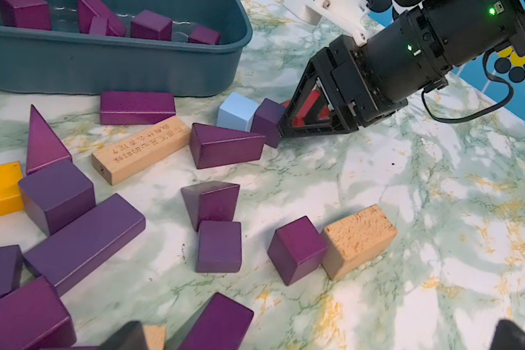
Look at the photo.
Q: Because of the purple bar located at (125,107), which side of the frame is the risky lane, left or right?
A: left
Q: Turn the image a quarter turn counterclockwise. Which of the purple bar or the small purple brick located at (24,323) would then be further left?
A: the purple bar
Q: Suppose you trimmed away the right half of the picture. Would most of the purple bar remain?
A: yes
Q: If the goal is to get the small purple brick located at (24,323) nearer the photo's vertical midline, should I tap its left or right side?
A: left
